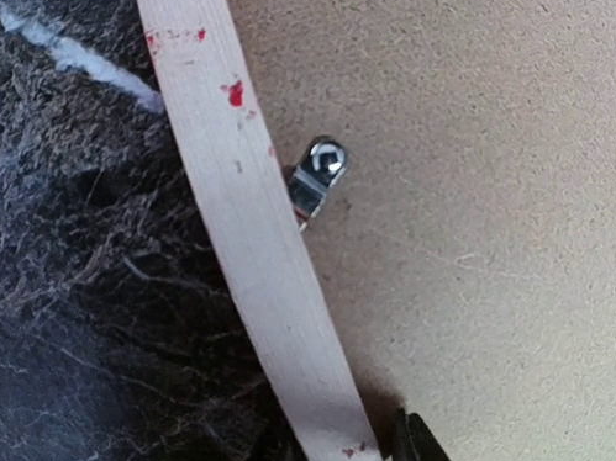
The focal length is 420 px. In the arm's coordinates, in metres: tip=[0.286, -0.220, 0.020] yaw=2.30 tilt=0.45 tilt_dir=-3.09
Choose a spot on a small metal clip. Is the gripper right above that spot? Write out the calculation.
Small metal clip: pixel (322, 165)
Going straight down, the gripper lands at: (344, 434)
Gap right in the image: about -0.004 m
Gap up in the image: about 0.063 m
Image right, in the arm's axes = (cos(yaw), sin(yaw)) = (cos(2.30), sin(2.30)) = (-0.666, 0.746)
Image up, in the arm's axes = (-sin(yaw), cos(yaw)) = (-0.746, -0.666)
Move = gap right * image right + gap up * image up = -0.004 * (-0.666, 0.746) + 0.063 * (-0.746, -0.666) = (-0.044, -0.045) m
Target = tip + move = (0.286, -0.220) + (-0.044, -0.045) = (0.242, -0.265) m
Distance to move = sqrt((-0.044)^2 + (-0.045)^2) = 0.063 m
Lined up (within 0.02 m)? 0.063 >= 0.02, so no
